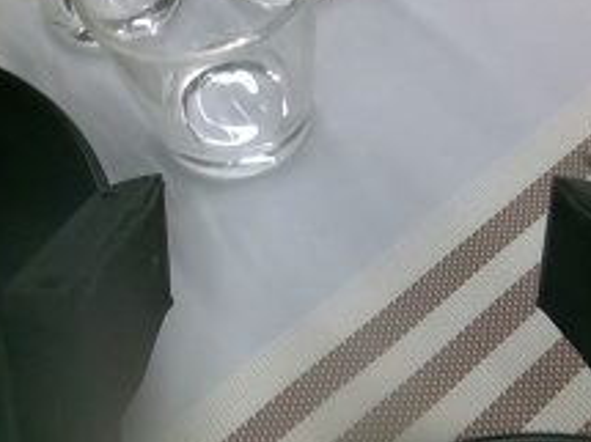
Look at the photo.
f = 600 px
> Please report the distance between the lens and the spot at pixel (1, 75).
21.8 cm
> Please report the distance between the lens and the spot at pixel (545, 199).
22.2 cm
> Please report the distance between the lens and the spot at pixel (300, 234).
22.4 cm
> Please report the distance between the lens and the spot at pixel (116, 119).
25.0 cm
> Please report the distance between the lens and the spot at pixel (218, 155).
22.1 cm
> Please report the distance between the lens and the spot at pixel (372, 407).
19.9 cm
